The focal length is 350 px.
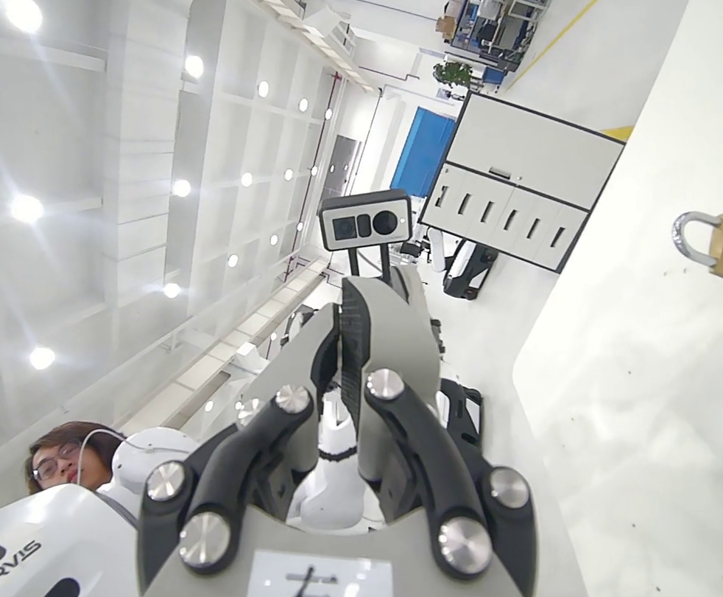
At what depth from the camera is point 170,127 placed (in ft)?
11.733

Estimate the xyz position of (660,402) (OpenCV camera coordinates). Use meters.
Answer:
(0.239, 0.083, 0.291)

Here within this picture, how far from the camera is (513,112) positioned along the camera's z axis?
1970mm

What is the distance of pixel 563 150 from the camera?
6.459 feet

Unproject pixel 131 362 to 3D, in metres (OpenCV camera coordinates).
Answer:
(-2.889, 0.802, 4.146)

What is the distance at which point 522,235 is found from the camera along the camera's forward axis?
2.110 metres

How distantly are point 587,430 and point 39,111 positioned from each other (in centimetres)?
379.8

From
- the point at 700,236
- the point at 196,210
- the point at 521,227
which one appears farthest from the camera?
the point at 196,210

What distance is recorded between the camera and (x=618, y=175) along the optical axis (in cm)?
47.9

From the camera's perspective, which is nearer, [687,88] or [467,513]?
[467,513]

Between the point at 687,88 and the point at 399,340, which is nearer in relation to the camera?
the point at 399,340

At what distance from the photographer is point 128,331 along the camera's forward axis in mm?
4048

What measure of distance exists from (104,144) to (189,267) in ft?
6.211

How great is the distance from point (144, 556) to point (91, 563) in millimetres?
424

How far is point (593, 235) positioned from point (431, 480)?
532 millimetres

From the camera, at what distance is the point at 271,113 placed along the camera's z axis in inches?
209.41

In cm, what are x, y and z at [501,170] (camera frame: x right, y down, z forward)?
(79.9, -72.3, 205.6)

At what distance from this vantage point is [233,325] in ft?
20.070

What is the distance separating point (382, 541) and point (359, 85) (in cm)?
734.5

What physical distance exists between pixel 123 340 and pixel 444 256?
3.983 m

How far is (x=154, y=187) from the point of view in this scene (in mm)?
3711

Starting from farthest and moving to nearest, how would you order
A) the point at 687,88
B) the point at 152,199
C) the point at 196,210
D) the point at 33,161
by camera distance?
the point at 196,210, the point at 152,199, the point at 33,161, the point at 687,88

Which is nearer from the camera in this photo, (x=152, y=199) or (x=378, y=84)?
(x=152, y=199)
